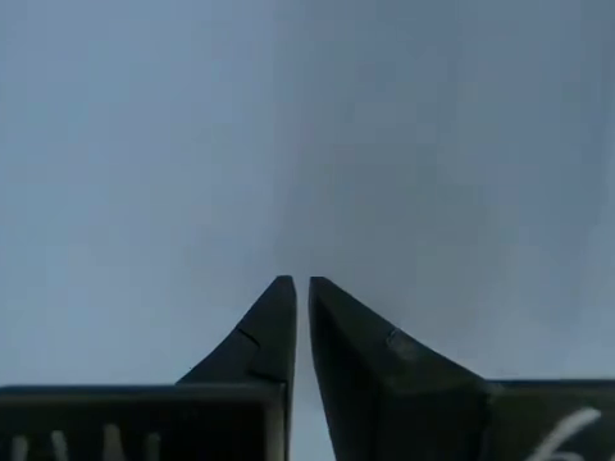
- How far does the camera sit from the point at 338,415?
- 8.2 centimetres
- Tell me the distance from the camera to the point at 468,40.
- 27.3 centimetres
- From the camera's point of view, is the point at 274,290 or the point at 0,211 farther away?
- the point at 0,211
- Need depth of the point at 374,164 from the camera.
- 27.1 centimetres
